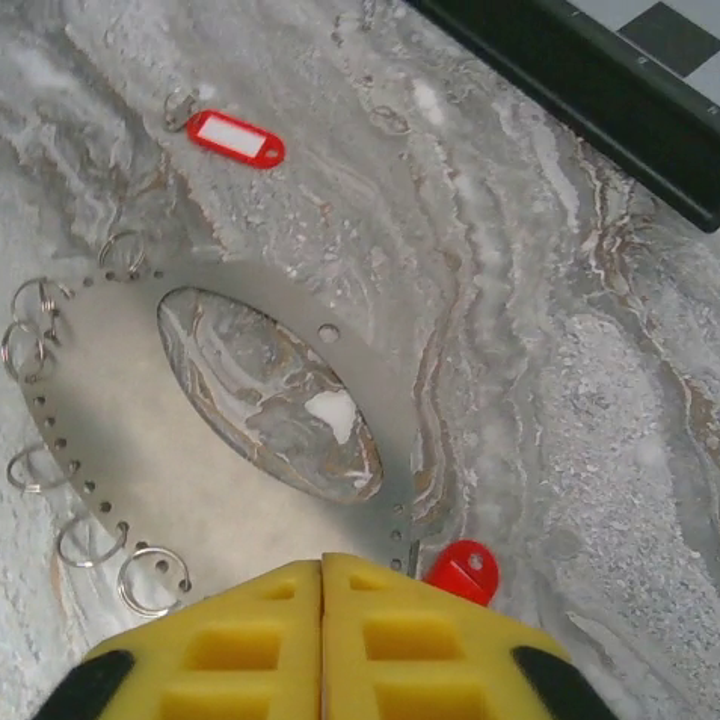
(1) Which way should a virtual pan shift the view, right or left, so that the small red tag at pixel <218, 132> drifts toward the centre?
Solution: left
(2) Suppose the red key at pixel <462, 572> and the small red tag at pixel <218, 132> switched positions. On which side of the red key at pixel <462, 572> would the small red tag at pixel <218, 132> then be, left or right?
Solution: right
